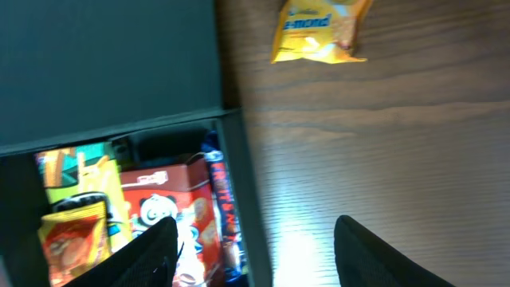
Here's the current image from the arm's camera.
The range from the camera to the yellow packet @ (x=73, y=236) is 8.5 inches.
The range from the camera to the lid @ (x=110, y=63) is 7.1 inches.
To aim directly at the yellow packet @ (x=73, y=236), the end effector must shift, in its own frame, down.
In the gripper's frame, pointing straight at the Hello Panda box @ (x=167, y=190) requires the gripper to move down.
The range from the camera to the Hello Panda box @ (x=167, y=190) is 8.2 inches.
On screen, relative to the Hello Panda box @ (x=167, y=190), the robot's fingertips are lower.
